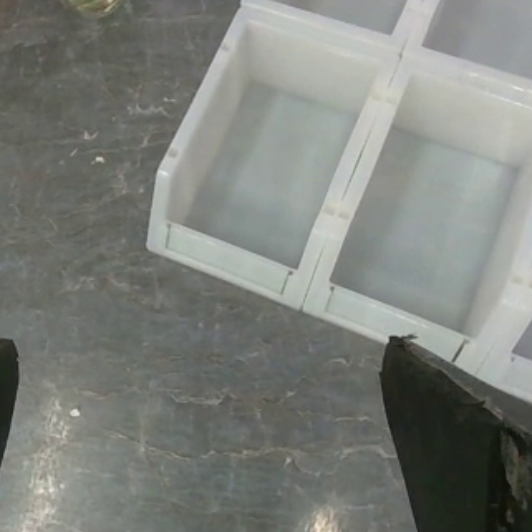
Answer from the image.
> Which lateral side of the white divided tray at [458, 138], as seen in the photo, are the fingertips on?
left
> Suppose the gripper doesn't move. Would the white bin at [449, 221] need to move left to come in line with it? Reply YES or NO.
YES
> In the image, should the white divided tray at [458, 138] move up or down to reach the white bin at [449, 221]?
down
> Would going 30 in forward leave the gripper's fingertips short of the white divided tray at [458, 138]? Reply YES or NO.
NO
